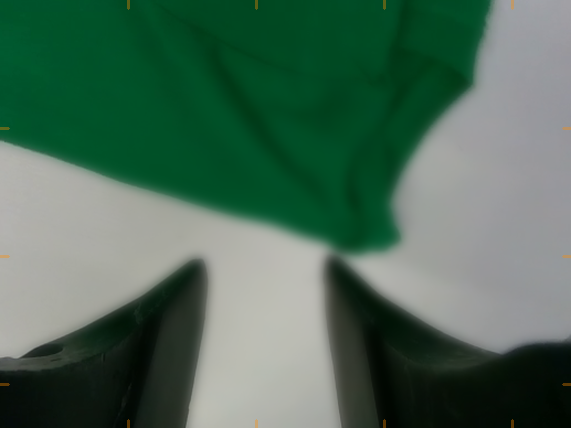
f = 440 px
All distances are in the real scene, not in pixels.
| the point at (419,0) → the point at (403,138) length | 2.7 inches |
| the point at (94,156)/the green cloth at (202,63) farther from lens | the point at (94,156) |
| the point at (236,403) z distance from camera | 14.8 inches |
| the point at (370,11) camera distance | 8.1 inches |
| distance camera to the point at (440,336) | 3.3 inches |
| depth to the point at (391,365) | 2.5 inches |
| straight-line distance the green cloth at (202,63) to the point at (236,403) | 11.2 inches |
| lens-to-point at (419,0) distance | 8.0 inches |
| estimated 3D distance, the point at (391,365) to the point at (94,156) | 9.4 inches |
